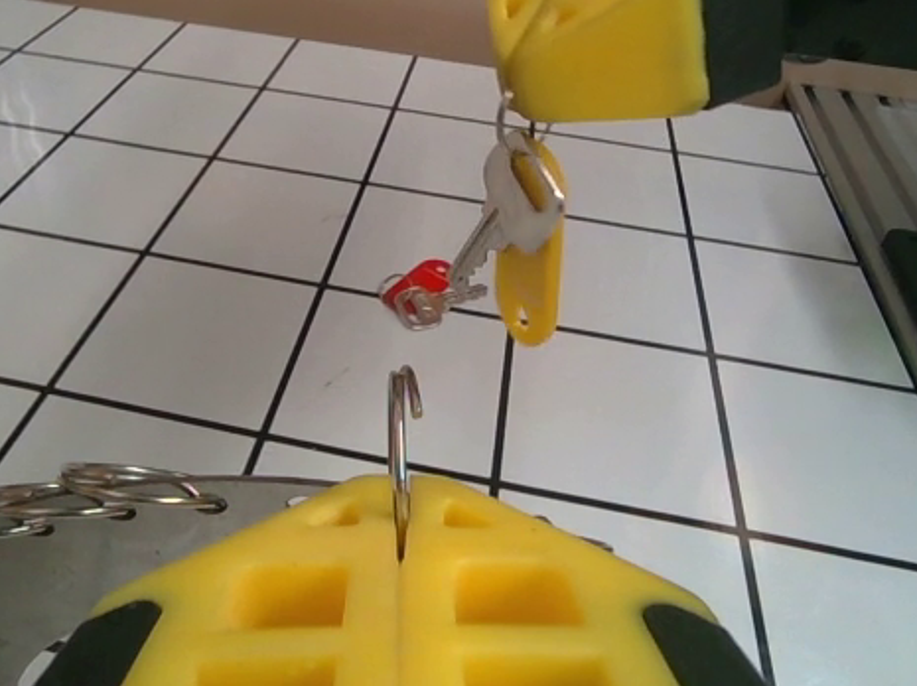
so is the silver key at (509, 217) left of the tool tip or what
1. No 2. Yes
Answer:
1
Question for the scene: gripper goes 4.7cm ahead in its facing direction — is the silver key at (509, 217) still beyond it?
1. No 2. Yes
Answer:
2
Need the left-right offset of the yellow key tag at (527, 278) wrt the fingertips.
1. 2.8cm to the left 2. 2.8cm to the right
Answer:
2
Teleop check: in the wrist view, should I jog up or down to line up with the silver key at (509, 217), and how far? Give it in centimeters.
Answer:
0.2cm up.
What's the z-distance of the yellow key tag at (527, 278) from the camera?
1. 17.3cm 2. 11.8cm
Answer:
1
